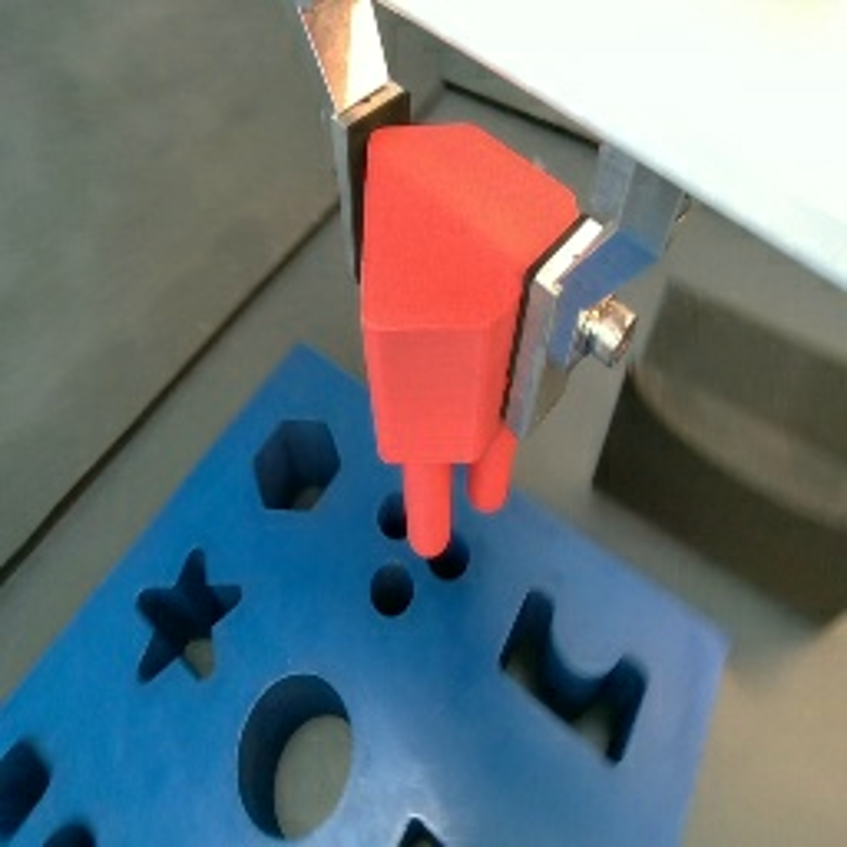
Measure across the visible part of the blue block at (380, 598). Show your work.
Real span ≈ 24.0 cm
Edge pixels: (94, 598), (673, 598)
Span in pixels = 673 - 94 = 579 px
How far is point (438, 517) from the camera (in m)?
0.16
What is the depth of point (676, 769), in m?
0.18
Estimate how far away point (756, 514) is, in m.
0.23
